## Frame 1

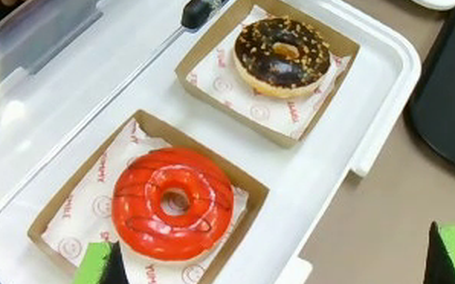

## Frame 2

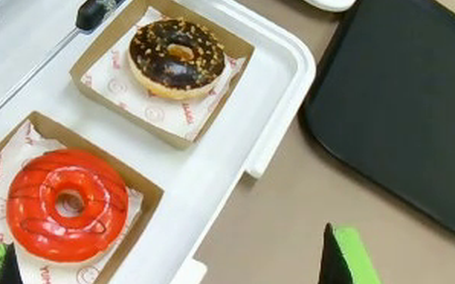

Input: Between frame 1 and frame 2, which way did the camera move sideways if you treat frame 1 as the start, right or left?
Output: right
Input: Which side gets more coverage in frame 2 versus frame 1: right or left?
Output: right
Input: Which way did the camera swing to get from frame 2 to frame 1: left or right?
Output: left
